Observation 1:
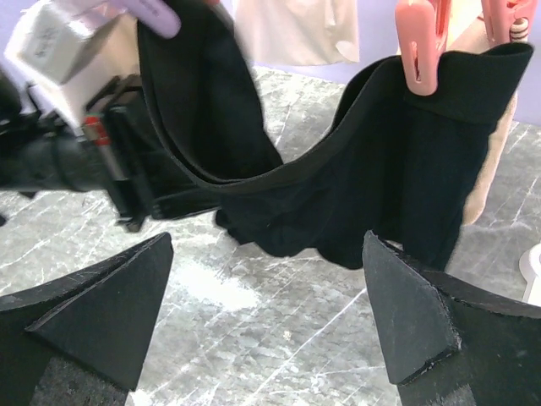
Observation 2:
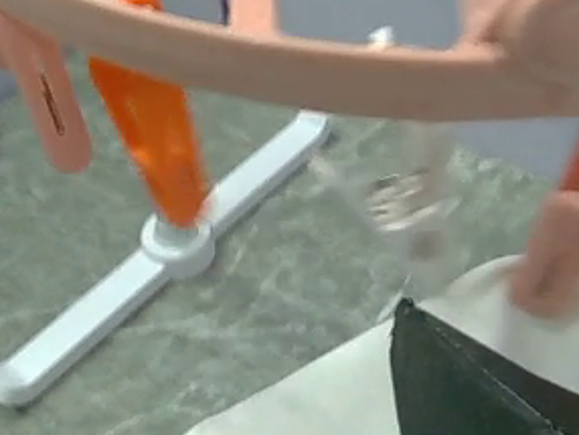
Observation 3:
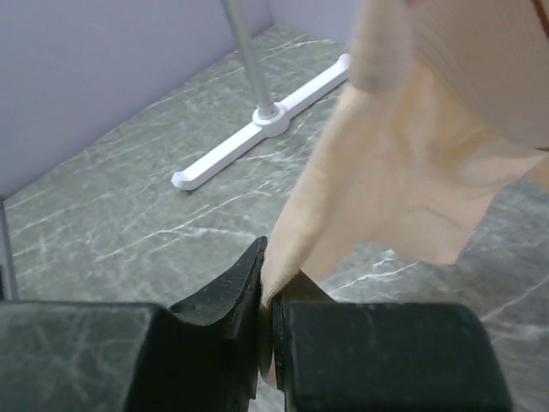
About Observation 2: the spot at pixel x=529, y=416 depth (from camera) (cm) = 9.5
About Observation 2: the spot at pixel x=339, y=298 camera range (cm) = 61.0
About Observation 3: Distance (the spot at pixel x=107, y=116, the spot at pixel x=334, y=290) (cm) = 61.0
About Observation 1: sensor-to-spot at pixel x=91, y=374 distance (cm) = 8.6
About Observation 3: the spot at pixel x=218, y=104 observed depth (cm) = 65.7
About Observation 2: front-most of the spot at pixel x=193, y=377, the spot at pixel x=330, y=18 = spot at pixel x=193, y=377
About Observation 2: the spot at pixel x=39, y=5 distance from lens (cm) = 19.1
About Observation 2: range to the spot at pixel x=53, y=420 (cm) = 54.9
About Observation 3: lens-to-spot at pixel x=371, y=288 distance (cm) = 35.9
